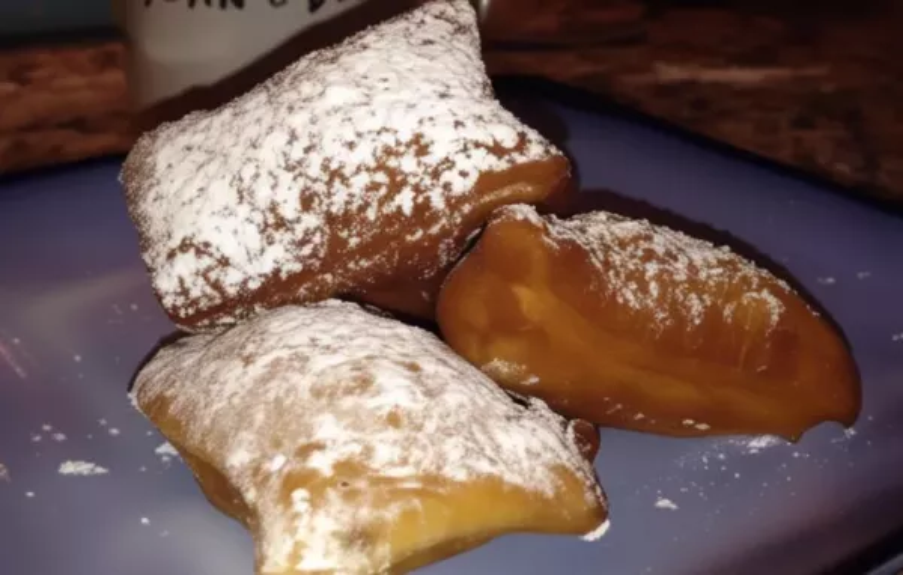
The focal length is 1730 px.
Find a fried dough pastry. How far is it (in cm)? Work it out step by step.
Location: (643, 330)
Endpoints: (450, 279), (857, 387)
Span in the image = √((857 - 450)² + (387 - 279)²) = 421 px
True span ≈ 8.8 cm
Distance from the camera = focal length · true span / span in the image = 1730 · 8.8 / 421 = 36.2 cm
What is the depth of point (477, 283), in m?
0.355
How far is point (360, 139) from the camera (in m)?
0.377
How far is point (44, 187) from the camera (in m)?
0.450
